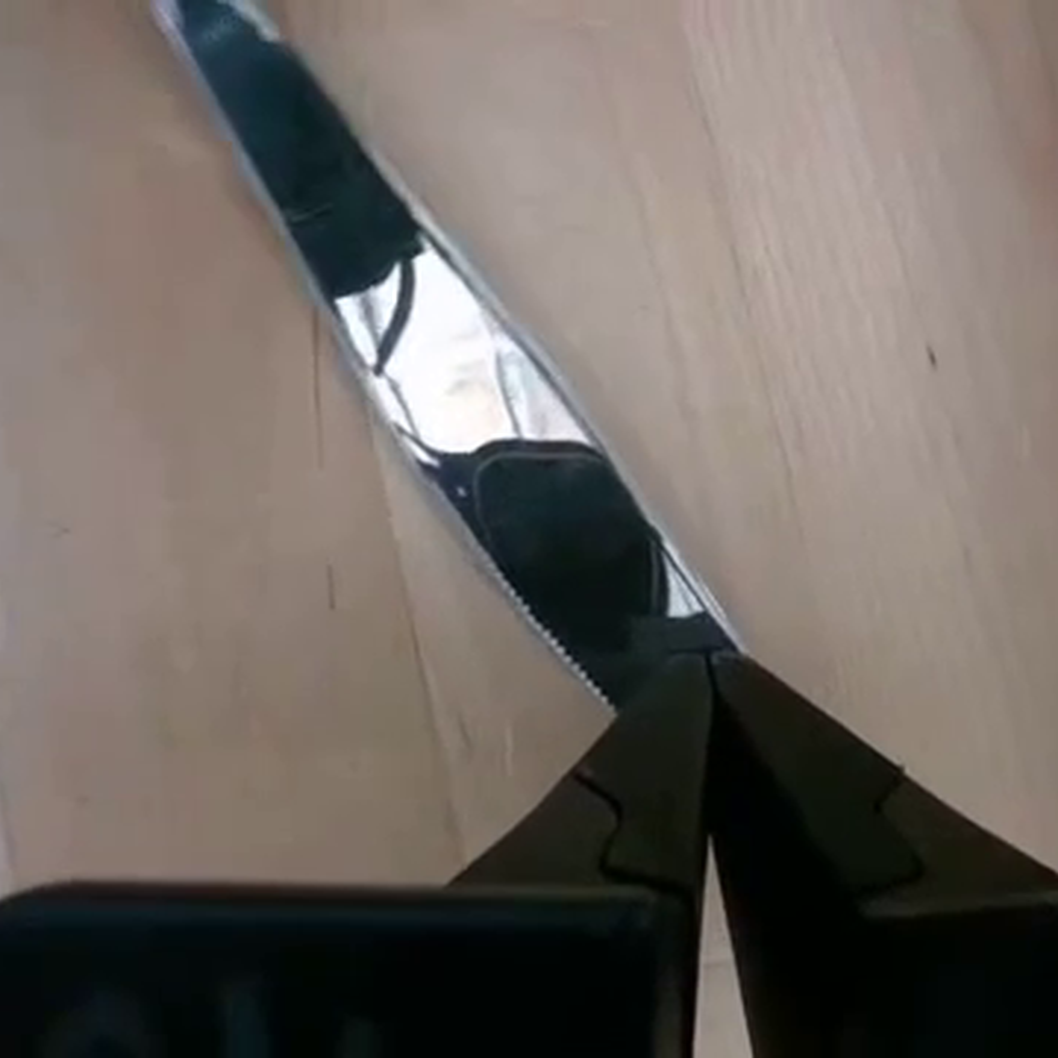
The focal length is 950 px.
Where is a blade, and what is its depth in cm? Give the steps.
Position in the image: (501, 445)
Opposite edges: (362, 380), (485, 294)
Span in pixels = √((485 - 362)² + (380 - 294)²) = 150 px
Real span ≈ 1.7 cm
Depth = focal length × real span / span in pixels = 950 × 1.7 / 150 = 10.8 cm
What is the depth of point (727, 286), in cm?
11.2
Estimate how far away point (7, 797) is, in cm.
10.3
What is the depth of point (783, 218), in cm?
11.3
